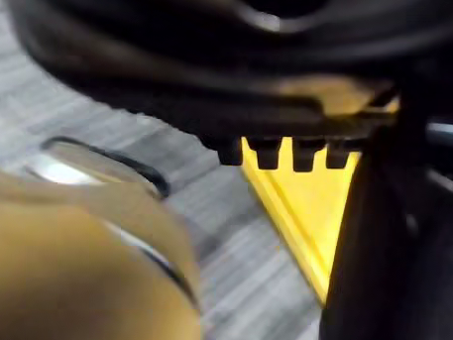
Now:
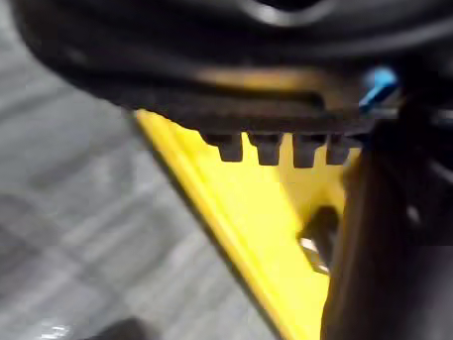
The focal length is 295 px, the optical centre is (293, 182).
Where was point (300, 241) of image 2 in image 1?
out of view
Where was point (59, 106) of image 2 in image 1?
[213, 174]
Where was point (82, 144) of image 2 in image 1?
[228, 209]
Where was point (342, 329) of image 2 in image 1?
on the gripper
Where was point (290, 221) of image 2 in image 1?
hidden
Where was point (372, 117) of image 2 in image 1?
on the gripper
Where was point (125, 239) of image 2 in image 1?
[256, 305]
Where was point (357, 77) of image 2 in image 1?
on the gripper
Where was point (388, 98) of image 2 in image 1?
on the gripper
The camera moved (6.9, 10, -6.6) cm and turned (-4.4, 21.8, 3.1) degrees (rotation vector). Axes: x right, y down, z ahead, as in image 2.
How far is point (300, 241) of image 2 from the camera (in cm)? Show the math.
In image 1: out of view, so can't triangulate
Depth ≈ 67.7 cm
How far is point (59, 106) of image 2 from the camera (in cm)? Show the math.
In image 1: (213, 174)
Lens distortion: small
With the camera's turn undone = (213, 174) rotated by (4.4, -21.8, -3.1) degrees = (69, 156)
Parallax in y = 156 - 106 = 50 px
Pixels from centre = 156 - 182 = -26 px
Depth = (focal length · move down - pixels from centre · move ahead) / parallax = (295 · 10 - (-26) · (-6.6)) / 50 = (2950 - 171.6) / 50 = 2778.4 / 50 = 55.6 cm
